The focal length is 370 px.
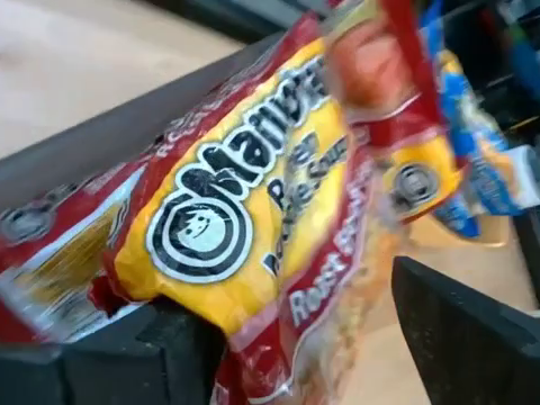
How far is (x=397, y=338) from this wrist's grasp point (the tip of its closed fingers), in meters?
0.255

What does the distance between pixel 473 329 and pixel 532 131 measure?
2.879m

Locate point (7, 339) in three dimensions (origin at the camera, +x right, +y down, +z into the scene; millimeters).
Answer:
(-71, 37, 99)

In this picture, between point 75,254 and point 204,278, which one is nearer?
point 204,278

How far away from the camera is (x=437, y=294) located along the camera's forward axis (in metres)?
0.079

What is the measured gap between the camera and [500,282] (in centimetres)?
53.0

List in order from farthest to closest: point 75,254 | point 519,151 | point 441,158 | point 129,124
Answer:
point 519,151
point 441,158
point 129,124
point 75,254

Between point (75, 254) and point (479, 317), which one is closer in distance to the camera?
point (479, 317)

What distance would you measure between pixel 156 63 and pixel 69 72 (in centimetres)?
5.5

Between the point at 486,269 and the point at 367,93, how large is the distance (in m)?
0.453

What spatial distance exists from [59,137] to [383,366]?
0.287m

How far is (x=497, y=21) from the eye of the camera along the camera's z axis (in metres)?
1.858

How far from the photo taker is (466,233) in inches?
13.57

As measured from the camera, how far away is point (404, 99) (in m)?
0.168

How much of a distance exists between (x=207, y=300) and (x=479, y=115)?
1.055 feet

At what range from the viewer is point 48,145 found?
11.1 centimetres

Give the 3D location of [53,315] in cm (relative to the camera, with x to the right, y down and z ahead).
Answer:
(-5.8, 3.1, 9.8)

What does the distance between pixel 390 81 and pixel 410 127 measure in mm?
23

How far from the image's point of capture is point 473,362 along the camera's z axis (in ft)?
0.221

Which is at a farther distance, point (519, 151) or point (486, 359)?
point (519, 151)

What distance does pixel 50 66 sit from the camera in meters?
0.189

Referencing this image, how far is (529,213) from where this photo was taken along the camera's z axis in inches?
26.03

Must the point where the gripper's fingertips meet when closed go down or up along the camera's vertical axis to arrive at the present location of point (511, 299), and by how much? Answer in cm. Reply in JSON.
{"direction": "down", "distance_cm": 12.9}

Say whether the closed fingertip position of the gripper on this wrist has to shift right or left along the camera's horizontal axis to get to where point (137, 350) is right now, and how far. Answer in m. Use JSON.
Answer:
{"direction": "left", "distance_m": 0.032}

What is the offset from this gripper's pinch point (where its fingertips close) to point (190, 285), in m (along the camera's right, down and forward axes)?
(-0.029, -0.003, -0.033)

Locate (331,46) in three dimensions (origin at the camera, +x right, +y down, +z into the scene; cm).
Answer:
(2.8, -7.2, 16.8)

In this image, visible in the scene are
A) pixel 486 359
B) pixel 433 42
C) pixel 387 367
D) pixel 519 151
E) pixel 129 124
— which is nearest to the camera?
pixel 486 359
